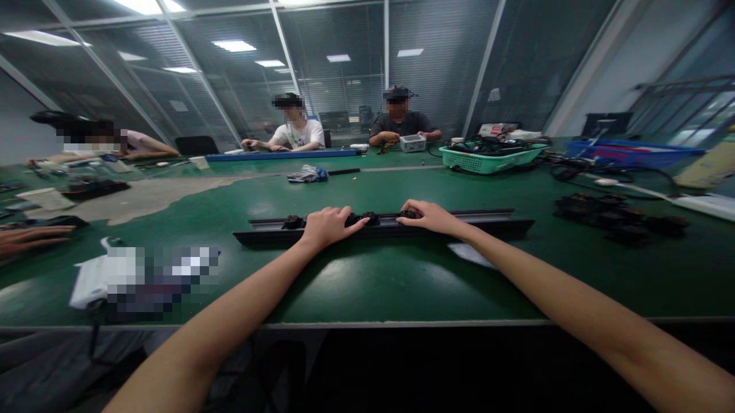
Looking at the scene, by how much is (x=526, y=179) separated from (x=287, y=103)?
5.729ft

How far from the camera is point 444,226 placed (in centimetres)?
31.9

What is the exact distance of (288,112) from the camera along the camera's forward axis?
1.536 meters

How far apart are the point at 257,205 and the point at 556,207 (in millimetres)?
863

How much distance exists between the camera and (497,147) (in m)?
0.881

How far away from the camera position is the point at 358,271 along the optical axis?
0.313 m

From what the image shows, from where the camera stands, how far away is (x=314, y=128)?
5.187ft

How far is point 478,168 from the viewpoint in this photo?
733 mm

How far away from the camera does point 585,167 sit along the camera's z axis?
69.9cm

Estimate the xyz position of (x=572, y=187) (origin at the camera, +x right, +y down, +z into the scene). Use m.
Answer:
(0.674, -0.112, 0.596)

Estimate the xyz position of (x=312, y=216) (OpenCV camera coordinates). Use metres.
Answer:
(-0.112, 0.011, 0.348)

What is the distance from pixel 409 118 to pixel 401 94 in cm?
24.2

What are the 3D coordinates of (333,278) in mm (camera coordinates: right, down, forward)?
(-62, 148, 303)

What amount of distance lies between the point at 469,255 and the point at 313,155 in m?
1.278

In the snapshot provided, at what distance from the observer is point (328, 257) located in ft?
1.150

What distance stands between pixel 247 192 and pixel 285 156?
0.767 metres

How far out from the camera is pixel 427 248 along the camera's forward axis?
0.351m

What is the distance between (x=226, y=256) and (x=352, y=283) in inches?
12.08
